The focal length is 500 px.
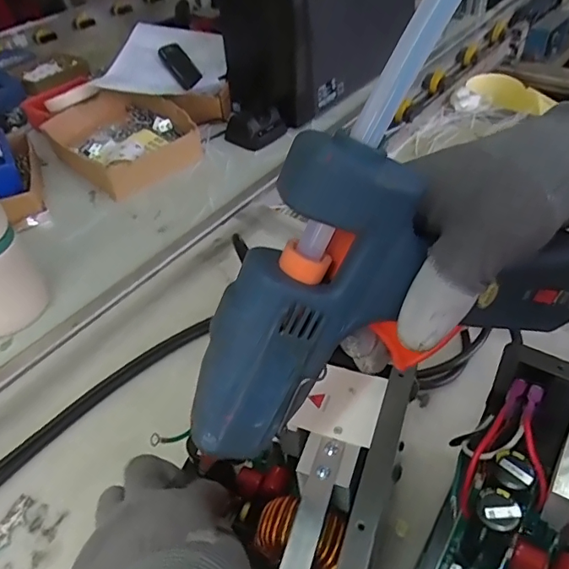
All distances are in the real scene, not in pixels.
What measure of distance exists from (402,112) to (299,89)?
26.3 cm

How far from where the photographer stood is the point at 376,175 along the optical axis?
6.71 inches

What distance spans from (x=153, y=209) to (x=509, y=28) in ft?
3.387

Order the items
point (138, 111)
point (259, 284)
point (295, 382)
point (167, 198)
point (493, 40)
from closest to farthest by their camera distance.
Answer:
point (259, 284) → point (295, 382) → point (167, 198) → point (138, 111) → point (493, 40)

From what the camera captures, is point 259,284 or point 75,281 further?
point 75,281

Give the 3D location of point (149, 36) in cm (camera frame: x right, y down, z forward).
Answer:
(-26.8, -49.4, 99.2)

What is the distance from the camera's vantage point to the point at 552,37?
4.641 ft

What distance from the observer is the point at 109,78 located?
2.925ft

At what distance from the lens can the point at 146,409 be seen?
1.617 ft

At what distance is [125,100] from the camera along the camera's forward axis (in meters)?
0.909

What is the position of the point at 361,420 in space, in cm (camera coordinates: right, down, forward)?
(4.7, 8.3, 30.4)

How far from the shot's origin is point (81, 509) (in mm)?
425

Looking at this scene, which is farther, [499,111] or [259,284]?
[499,111]

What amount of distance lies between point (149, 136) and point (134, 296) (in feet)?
1.295

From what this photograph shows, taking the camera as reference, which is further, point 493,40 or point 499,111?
point 493,40

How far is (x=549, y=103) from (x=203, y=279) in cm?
99.1

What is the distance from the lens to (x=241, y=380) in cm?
20.7

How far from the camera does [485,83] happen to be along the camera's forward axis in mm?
1093

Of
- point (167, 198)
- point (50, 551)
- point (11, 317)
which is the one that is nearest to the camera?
point (50, 551)

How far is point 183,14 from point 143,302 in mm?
763

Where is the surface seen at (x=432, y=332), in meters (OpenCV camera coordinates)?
(0.057, 0.018, 0.190)

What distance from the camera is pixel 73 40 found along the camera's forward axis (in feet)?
5.471

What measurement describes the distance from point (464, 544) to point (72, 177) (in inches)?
30.22
